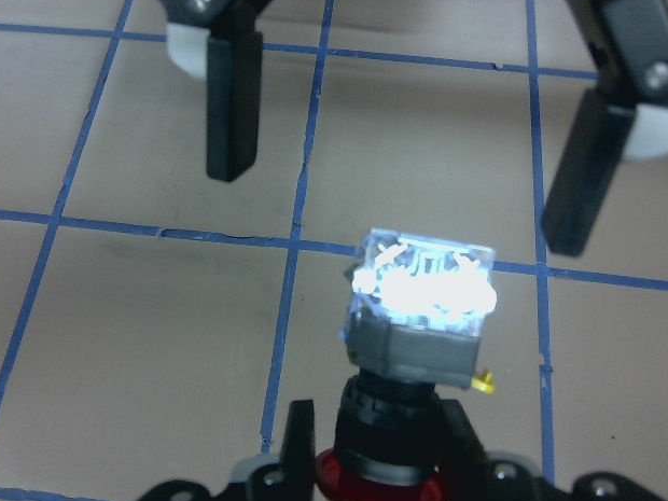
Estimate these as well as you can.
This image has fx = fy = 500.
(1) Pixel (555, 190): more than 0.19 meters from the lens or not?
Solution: No
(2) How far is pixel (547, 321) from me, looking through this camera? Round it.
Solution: 0.46 meters
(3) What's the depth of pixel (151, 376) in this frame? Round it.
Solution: 0.44 meters
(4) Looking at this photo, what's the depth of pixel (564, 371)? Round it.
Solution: 0.44 meters
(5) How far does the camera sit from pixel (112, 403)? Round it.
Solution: 0.43 meters
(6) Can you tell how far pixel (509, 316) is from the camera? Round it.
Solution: 0.46 meters
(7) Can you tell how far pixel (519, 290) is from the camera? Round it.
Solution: 0.47 meters
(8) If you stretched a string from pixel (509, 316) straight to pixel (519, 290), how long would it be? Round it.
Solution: 0.03 meters
